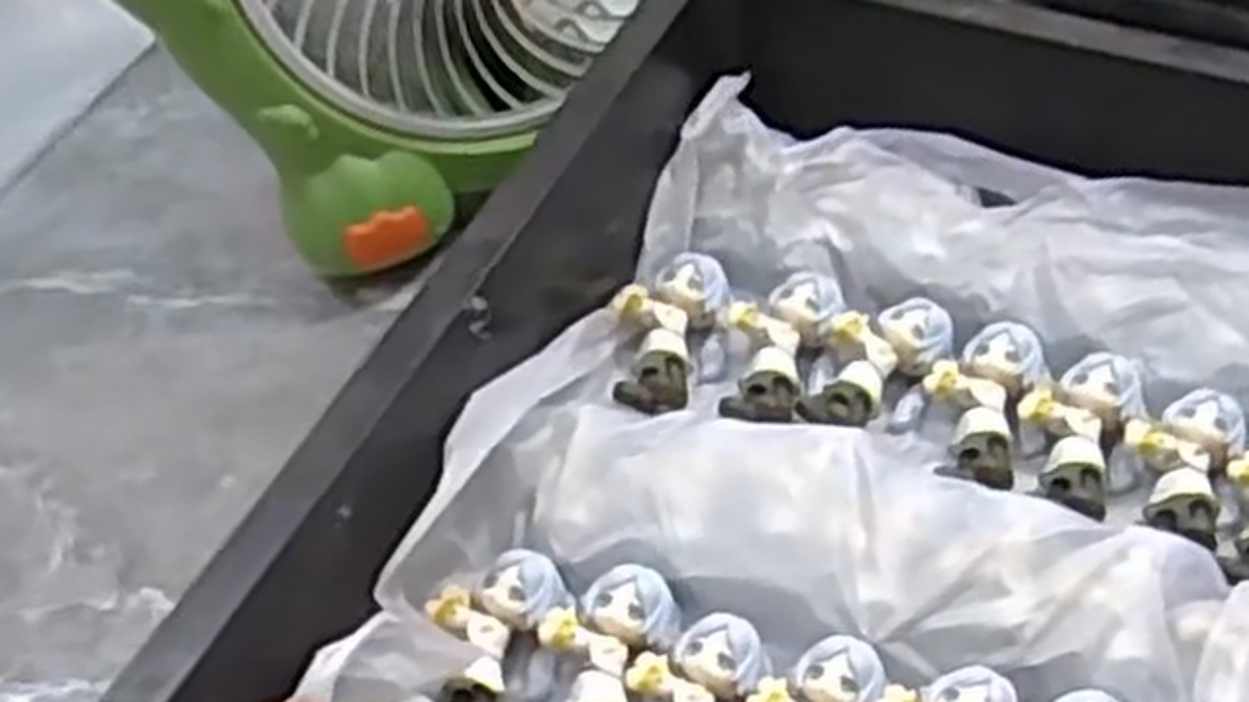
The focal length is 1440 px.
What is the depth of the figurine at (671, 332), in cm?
50.6
